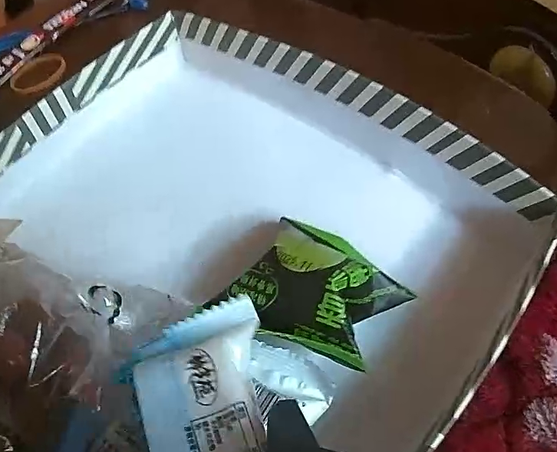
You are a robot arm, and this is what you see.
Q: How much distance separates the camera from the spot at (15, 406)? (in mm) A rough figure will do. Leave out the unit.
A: 122
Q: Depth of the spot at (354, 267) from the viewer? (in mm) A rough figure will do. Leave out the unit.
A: 155
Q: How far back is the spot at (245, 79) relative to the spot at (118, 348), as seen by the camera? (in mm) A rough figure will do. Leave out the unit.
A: 100
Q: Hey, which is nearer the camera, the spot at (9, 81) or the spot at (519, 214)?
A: spot at (519, 214)
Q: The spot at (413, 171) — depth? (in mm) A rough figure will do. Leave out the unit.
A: 210
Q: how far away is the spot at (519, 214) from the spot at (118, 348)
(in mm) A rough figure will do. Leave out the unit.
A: 166
